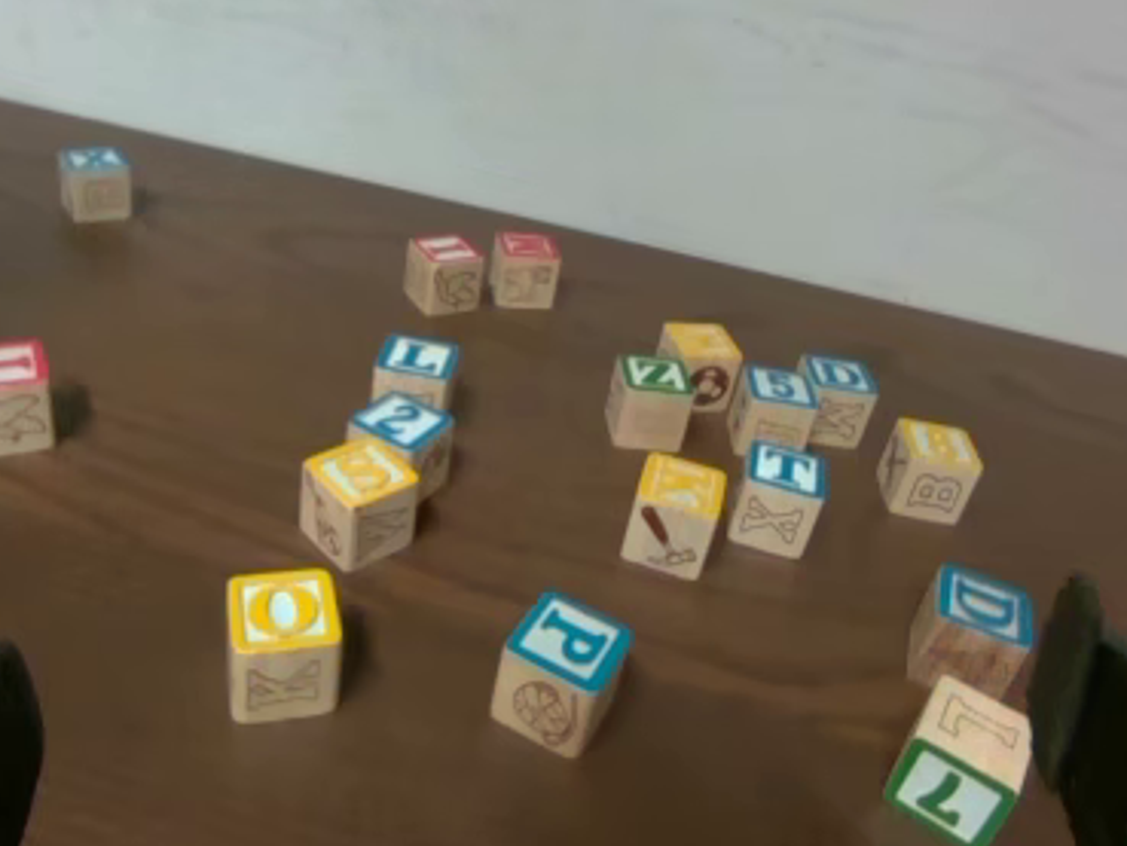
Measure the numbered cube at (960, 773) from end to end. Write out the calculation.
True size: about 4.1 cm
Opposite edges: (933, 828), (996, 703)
Size in pixels = sqrt((996 - 933)^2 + (828 - 703)^2) = 140 px
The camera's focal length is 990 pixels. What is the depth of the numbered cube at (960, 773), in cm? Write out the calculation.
Depth = focal length * true size / size in pixels = 990 * 4.1 / 140 = 29.0 cm
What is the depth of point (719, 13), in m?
0.549
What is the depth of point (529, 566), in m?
0.356
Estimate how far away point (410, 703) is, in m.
0.296
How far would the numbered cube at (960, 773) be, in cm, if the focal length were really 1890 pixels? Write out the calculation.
Depth = focal length * true size / size in pixels = 1890 * 4.1 / 140 = 55.3 cm
